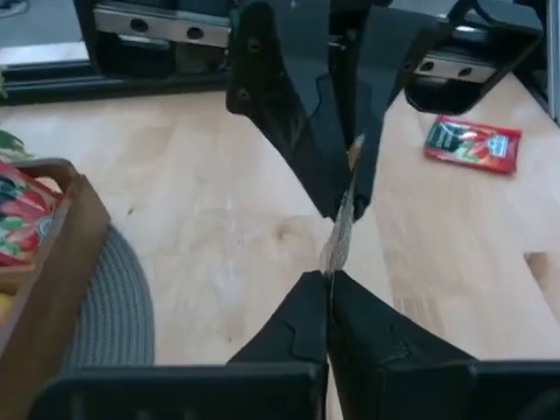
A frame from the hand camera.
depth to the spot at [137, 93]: 0.450 m
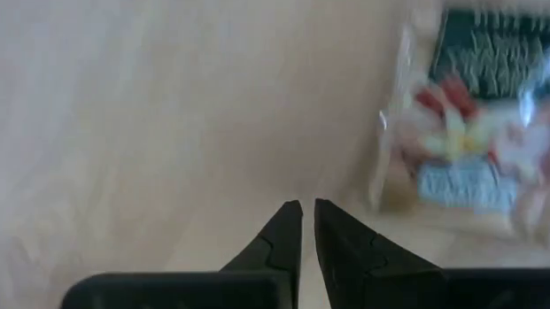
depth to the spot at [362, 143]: 0.115 m
